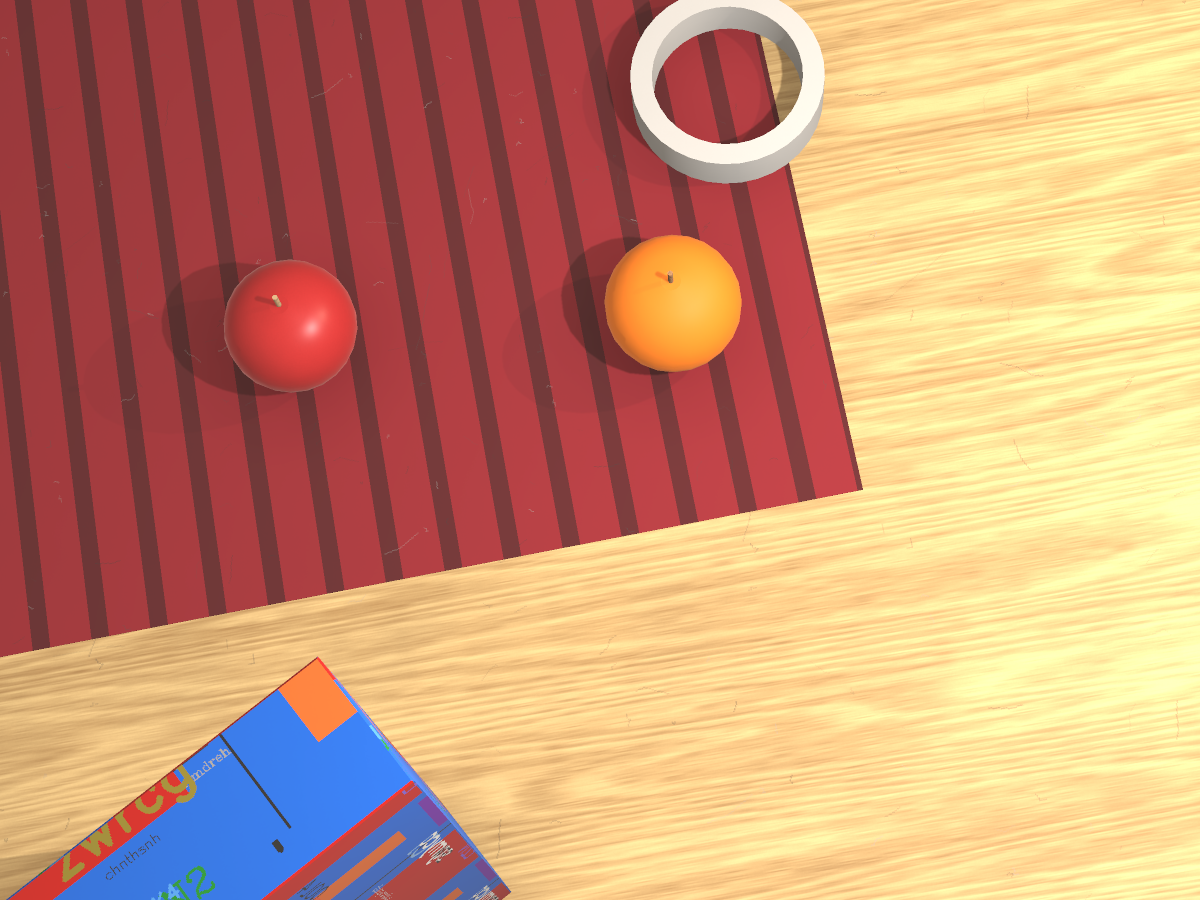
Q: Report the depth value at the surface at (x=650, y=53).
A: 1.191 metres
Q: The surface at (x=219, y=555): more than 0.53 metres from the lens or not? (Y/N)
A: Y
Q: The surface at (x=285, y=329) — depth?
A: 1.123 metres
